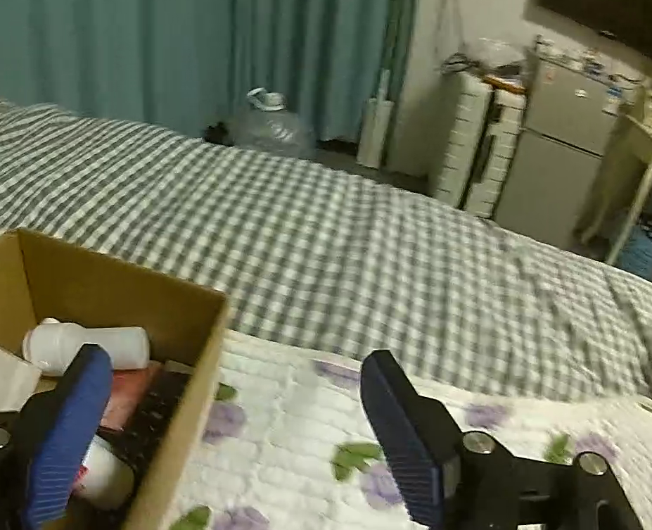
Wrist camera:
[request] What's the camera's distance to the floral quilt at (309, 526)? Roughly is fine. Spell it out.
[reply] two hundred sixty-six millimetres
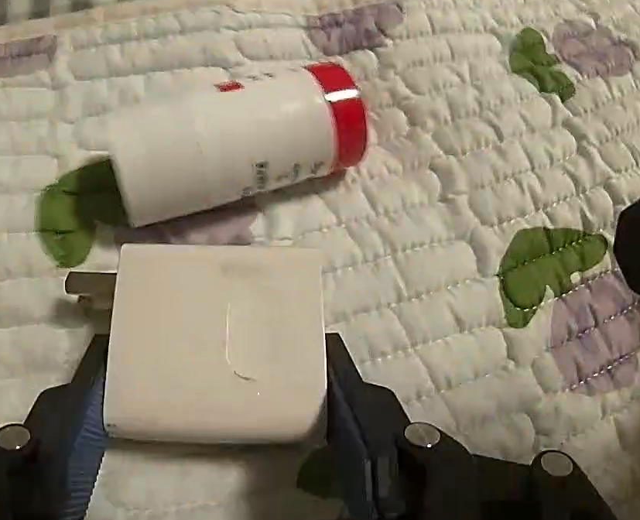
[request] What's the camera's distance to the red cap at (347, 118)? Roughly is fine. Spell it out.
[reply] one hundred thirty-seven millimetres
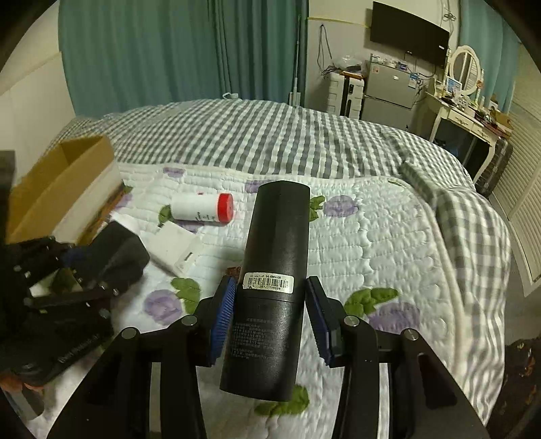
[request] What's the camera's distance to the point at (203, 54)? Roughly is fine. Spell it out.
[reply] one thousand three hundred seventy-five millimetres
